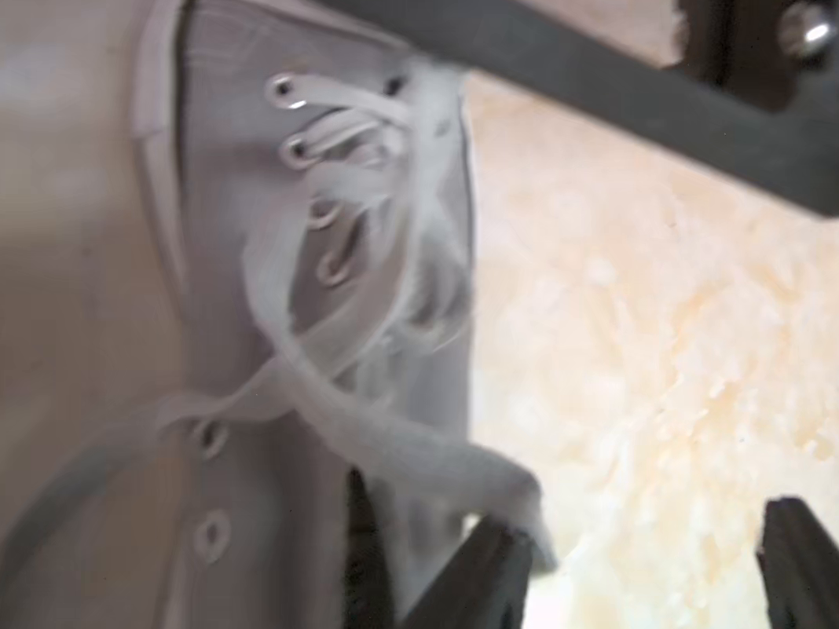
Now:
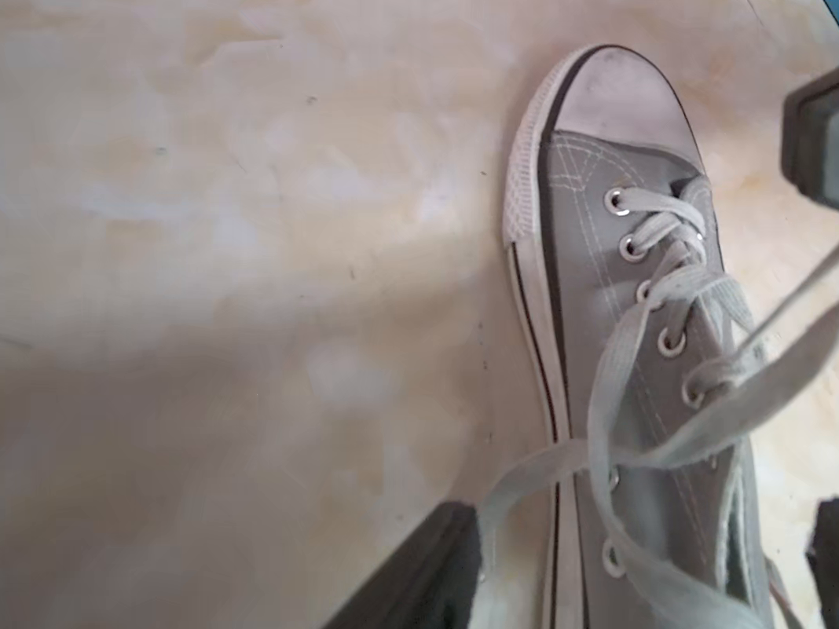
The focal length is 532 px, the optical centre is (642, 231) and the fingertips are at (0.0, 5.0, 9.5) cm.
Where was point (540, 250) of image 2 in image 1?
[171, 149]
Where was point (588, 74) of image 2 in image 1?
out of view
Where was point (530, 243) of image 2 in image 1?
[160, 140]
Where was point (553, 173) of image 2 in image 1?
[191, 48]
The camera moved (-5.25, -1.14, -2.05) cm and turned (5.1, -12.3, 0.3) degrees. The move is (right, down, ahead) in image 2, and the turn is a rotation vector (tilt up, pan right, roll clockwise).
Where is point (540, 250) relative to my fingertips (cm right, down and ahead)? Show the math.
In image 1: (171, 149)
Lens distortion: small
Corrected for the turn = (171, 149) rotated by (-5.1, 12.3, -0.3) degrees = (347, 207)
Parallax in x = 347 − 540 = -193 px
Pixels from centre = 347 − 642 = -295 px
Depth = (focal length × move right − pixels from centre × move ahead) / parallax = (532 × (-5.25) − (-295) × (-2.05)) / (-193) = (-2793 − 604.75) / (-193) = -3397.75 / (-193) = 17.6 cm
Right of the camera = (x − centre x) × depth / focal length = (540 − 642) × 17.6 / 532 = -3.4 cm
Down from the camera = (y − centre y) × depth / focal length = (250 − 231) × 17.6 / 532 = 0.6 cm
From the fingertips = (right, down, depth) − fingertips = (-3.4, 0.6, 17.6) − (0.0, 5.0, 9.5) = (-3.4, -4.4, 8.1) cm
Would the fingertips close on that exact spot? no
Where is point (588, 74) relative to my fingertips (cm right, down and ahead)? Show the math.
In image 1: out of view, so can't triangulate
Depth by eye ≈ 19.4 cm
Right of the camera ≈ -2.0 cm
Down from the camera ≈ -5.4 cm
From the fingertips = (right, down, depth) − fingertips = (-2.0, -5.4, 19.4) − (0.0, 5.0, 9.5) = (-2.0, -10.4, 9.9) cm
Would the fingertips close on that exact spot? no
